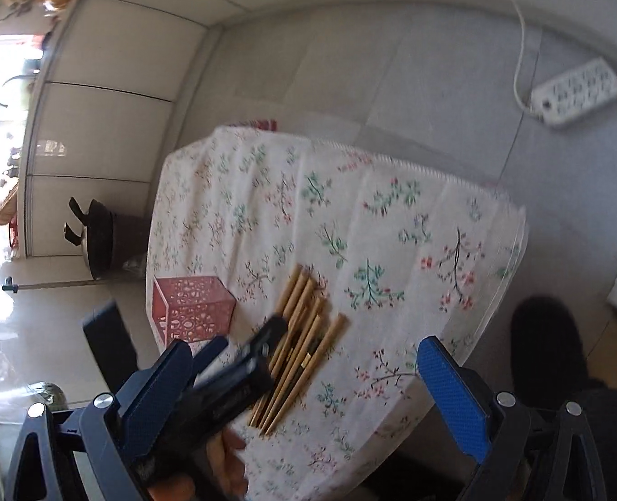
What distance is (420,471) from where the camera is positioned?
410mm

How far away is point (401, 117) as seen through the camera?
48.2cm

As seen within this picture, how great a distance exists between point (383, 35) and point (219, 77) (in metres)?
0.745

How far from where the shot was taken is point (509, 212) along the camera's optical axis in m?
0.172

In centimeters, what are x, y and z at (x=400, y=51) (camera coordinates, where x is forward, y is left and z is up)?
(46.8, -19.9, 43.2)

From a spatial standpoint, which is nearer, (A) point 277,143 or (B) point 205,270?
(A) point 277,143

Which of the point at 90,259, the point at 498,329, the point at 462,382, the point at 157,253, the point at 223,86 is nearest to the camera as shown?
the point at 462,382

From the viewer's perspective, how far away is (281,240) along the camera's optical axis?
312mm

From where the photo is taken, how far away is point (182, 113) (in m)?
1.111

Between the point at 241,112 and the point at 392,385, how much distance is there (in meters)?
0.896

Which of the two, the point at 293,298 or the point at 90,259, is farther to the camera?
the point at 90,259

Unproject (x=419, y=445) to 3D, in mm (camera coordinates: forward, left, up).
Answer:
(428, -226, -388)

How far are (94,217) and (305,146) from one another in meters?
0.967

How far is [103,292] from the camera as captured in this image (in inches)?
36.95

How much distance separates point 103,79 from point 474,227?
51.63 inches

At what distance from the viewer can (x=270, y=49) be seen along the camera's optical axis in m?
0.750

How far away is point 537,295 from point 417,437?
35.2 cm

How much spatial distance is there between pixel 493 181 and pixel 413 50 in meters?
0.326

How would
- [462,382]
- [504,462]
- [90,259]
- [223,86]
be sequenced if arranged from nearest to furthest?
[504,462] → [462,382] → [90,259] → [223,86]

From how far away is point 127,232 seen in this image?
0.989 metres

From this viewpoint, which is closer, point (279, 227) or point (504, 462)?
point (504, 462)

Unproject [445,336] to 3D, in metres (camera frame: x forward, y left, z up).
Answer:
(0.191, -0.106, -0.065)

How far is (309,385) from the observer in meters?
0.282
